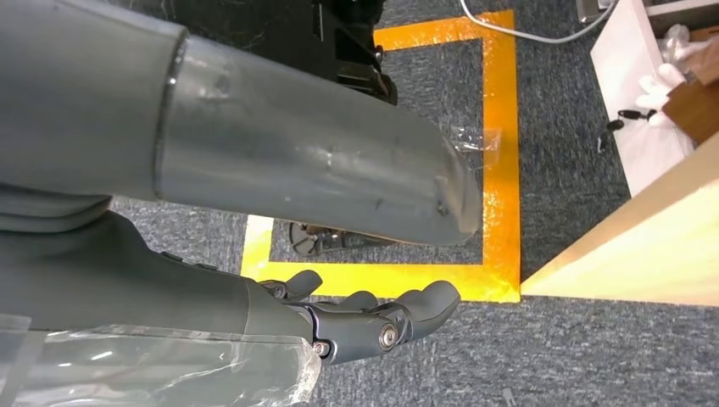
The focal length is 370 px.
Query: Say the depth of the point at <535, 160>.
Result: 69.6 centimeters
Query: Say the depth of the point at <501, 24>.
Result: 79.7 centimeters
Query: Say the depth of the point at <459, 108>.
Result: 76.9 centimeters
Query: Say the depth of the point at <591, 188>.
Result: 65.6 centimeters
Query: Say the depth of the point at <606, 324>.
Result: 58.9 centimeters
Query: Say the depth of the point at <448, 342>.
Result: 64.9 centimeters
